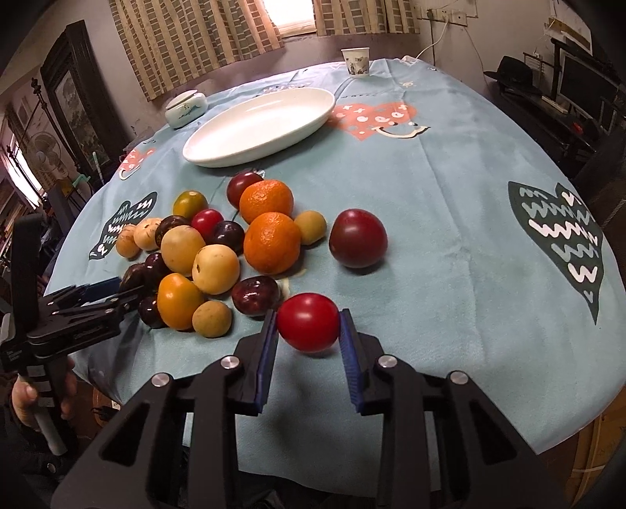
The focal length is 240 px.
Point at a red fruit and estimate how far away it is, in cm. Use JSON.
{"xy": [307, 318], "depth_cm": 10.8}
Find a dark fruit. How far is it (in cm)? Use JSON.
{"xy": [257, 294], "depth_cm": 14.7}
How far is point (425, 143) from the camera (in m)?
0.24
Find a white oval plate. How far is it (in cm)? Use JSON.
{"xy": [266, 124], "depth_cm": 35.9}
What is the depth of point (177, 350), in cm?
15.1
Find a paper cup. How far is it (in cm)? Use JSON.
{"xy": [357, 57], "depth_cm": 42.9}
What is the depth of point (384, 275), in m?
0.16
